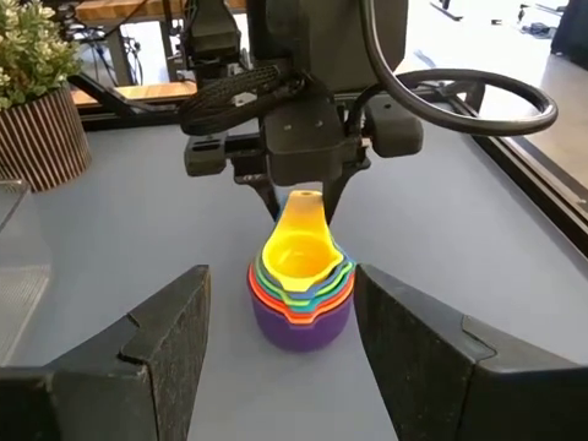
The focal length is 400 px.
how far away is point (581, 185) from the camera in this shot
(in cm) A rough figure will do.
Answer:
182cm.
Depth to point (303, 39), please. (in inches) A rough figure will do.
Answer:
8in.
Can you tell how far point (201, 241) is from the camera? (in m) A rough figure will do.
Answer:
0.41m.
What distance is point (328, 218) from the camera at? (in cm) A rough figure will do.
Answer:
35cm.
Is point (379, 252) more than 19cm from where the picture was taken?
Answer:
Yes.
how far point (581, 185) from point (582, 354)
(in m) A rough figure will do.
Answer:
1.82m.
